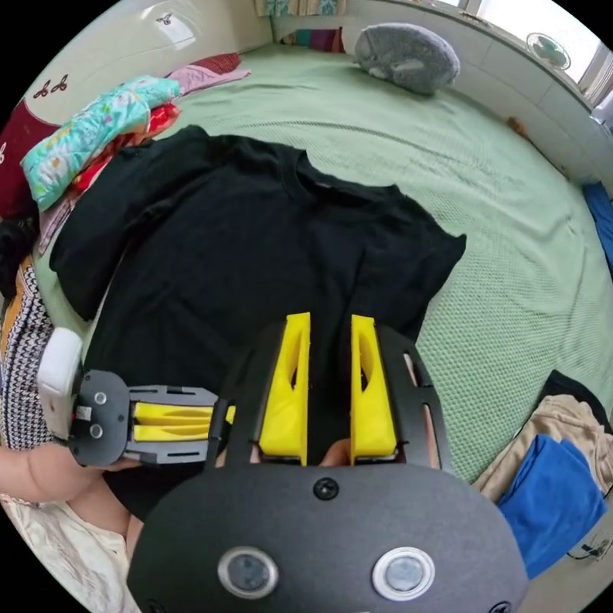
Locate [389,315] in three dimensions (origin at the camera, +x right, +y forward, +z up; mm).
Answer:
(91, 224, -8)

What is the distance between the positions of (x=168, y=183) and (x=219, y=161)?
9.2cm

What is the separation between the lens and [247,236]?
0.893 ft

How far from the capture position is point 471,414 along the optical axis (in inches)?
7.08

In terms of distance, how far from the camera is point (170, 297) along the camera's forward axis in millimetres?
255

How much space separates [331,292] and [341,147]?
28.5 cm

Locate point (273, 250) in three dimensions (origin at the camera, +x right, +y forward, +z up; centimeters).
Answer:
(-4.2, 26.4, 6.9)

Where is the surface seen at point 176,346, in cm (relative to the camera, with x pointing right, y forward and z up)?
(-15.9, 23.7, -4.5)

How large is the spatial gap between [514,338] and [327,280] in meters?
0.27

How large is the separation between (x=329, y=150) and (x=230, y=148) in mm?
166

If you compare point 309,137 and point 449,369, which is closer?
point 449,369

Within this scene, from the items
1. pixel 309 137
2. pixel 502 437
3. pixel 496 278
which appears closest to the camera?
pixel 502 437

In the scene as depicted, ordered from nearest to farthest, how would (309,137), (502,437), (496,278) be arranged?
(502,437), (496,278), (309,137)

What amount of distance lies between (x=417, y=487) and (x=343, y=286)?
0.21 m

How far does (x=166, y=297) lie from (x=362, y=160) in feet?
1.20

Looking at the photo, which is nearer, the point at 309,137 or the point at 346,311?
the point at 346,311

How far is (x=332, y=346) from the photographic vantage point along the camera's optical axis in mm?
220

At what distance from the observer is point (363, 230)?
0.867 ft

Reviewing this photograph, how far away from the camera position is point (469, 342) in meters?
0.21

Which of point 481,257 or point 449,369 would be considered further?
point 481,257

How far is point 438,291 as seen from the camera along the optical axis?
9.17 inches

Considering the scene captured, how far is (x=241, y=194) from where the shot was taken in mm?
293

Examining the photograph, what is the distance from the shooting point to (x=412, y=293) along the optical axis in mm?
233
